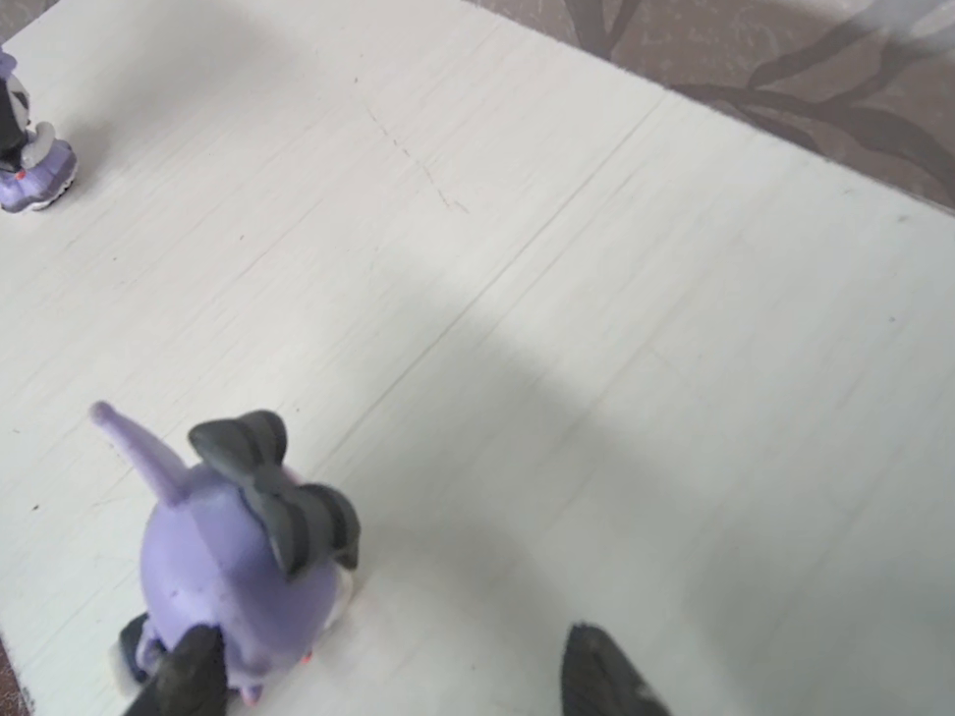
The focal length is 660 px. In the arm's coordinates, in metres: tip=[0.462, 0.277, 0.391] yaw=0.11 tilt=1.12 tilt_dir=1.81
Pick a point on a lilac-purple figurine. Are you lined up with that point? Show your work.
Lilac-purple figurine: pixel (248, 546)
Where the gripper would land if lowered straight down: (423, 682)
Offset right in the image ≈ -0.020 m
Offset up in the image ≈ 0.014 m
Image right, in the arm's axes = (cos(yaw), sin(yaw)) = (cos(0.11), sin(0.11)) = (0.994, 0.110)
Image up, in the arm's axes = (-sin(yaw), cos(yaw)) = (-0.110, 0.994)
Move = offset right × image right + offset up × image up = -0.020 × (0.994, 0.110) + 0.014 × (-0.110, 0.994) = (-0.021, 0.012) m
New position = tip + move = (0.462, 0.277) + (-0.021, 0.012) = (0.441, 0.289) m
Distance to move = √((-0.021)² + 0.012²) = 0.024 m
Lined up (within 0.02 m)? 0.024 ≥ 0.02, so no
